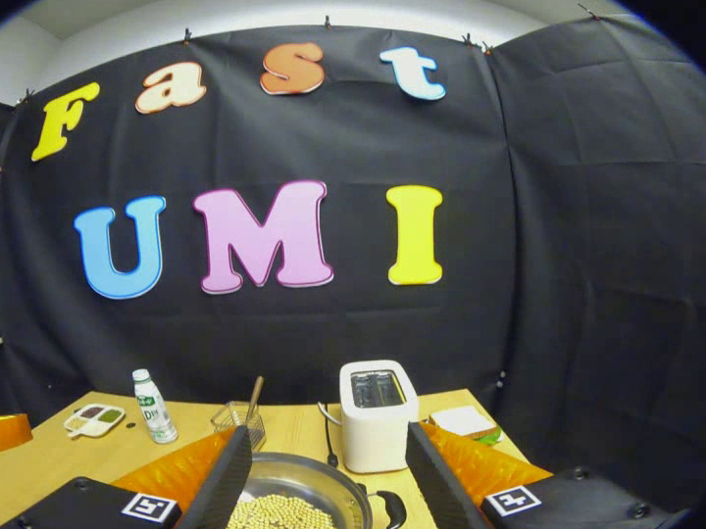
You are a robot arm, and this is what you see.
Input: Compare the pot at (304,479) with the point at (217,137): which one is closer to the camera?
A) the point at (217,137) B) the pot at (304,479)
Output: B
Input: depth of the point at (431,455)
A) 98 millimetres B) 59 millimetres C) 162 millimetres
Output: A
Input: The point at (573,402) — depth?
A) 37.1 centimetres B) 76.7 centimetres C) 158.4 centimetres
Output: B
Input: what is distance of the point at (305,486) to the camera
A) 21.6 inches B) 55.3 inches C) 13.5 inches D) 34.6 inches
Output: C
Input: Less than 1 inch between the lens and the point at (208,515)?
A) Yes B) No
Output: B
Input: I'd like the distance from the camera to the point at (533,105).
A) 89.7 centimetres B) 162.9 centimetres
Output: A
